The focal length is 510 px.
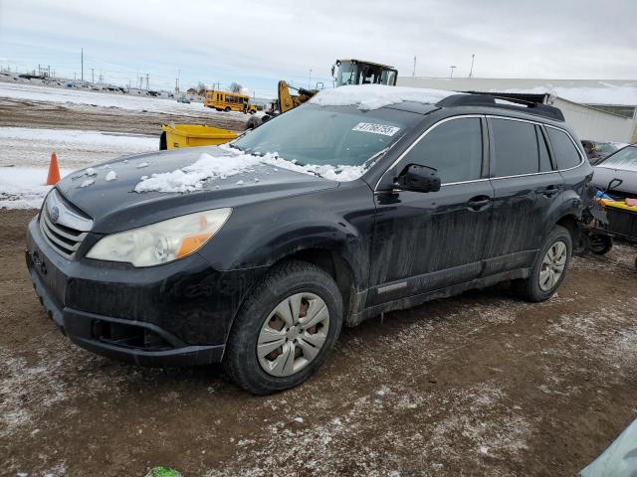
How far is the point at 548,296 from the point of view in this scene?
5.30 meters

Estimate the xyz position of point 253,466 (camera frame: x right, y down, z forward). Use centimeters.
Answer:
(-32, 113, 251)

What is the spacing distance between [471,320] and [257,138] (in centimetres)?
250

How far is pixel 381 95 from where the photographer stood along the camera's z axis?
415 centimetres

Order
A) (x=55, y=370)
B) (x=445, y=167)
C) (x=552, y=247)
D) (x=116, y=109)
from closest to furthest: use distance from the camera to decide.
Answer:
(x=55, y=370) → (x=445, y=167) → (x=552, y=247) → (x=116, y=109)

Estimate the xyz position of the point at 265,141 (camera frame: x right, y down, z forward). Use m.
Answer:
(-0.44, -0.80, 4.20)

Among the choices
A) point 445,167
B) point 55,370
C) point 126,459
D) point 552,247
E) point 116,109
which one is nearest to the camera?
point 126,459

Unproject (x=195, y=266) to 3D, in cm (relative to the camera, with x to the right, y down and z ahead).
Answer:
(-63, 14, 258)

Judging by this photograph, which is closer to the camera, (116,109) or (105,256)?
(105,256)

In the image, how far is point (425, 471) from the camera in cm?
260

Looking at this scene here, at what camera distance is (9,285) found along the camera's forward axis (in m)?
4.31

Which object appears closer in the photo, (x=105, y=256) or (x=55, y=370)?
(x=105, y=256)

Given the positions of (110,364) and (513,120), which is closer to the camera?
(110,364)

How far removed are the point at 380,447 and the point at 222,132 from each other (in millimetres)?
7674

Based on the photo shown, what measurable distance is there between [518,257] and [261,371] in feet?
9.17

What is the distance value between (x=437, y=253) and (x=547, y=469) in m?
1.59

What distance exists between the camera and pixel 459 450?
2.79 meters

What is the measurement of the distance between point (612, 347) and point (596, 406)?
1207 millimetres

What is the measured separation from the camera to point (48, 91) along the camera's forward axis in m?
53.0

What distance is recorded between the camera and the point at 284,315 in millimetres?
2945

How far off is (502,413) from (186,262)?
7.07ft

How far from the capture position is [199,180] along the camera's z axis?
3041 millimetres

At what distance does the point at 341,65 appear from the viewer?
773 inches
